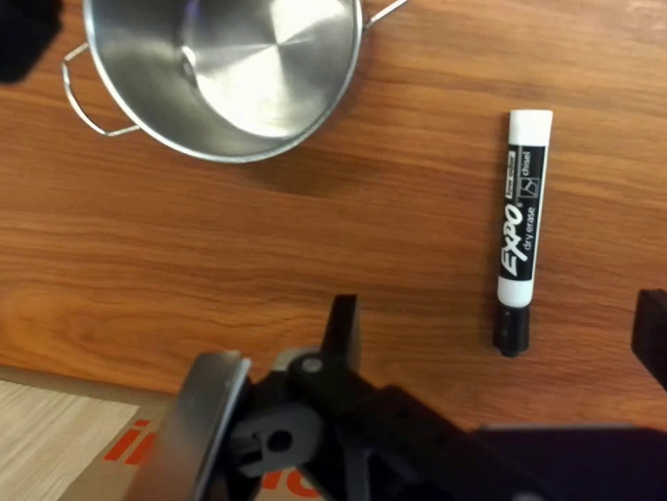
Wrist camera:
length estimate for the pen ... 5 in
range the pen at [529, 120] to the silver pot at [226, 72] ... 6 in
